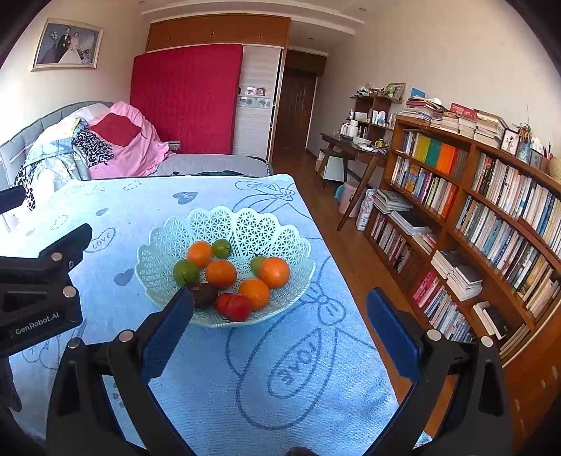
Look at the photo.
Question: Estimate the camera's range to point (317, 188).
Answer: 284.5 centimeters

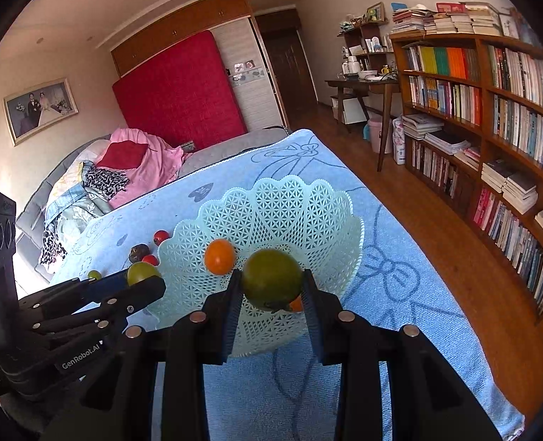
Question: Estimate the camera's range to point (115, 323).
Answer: 9.0 centimeters

